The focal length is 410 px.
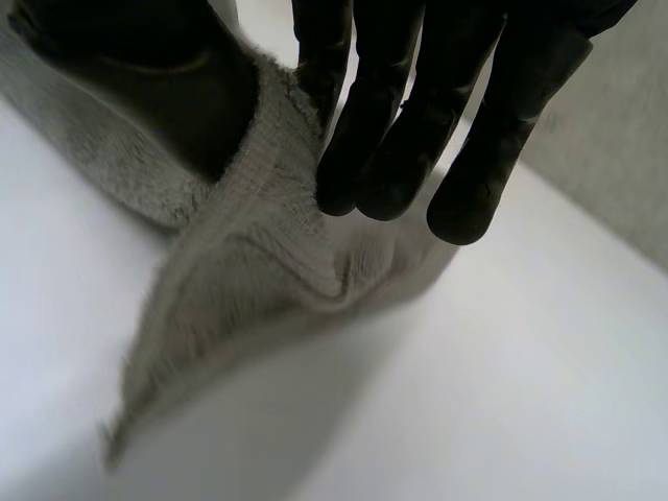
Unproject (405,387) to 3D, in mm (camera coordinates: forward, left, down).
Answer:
(221, -40, 76)

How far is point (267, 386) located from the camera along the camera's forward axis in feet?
0.610

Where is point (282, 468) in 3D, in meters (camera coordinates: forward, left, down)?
(0.165, 0.019, 0.089)

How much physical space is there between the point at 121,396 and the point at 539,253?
402mm

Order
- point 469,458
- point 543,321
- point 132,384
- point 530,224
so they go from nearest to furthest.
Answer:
point 132,384 < point 469,458 < point 543,321 < point 530,224

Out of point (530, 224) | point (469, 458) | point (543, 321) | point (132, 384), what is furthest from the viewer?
point (530, 224)

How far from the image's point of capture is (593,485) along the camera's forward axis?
0.234 meters

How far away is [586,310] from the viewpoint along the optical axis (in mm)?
382

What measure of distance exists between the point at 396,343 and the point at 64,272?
0.172 meters

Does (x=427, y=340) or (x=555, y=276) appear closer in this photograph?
(x=427, y=340)

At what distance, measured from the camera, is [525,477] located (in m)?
0.216

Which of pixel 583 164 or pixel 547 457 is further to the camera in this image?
pixel 583 164

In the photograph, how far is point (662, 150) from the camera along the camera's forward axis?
528 mm

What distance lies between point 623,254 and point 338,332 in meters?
0.511

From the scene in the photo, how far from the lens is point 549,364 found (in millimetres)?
294

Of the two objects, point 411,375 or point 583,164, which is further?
point 583,164

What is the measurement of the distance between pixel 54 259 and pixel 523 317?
313 mm

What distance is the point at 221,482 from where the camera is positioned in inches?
6.00

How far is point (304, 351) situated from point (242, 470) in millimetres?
63

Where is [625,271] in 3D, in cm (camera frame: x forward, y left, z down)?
(50.6, -36.7, 3.1)

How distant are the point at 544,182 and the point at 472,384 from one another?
0.464 metres

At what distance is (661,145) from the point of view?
52.7cm

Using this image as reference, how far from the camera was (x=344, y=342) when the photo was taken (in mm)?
222
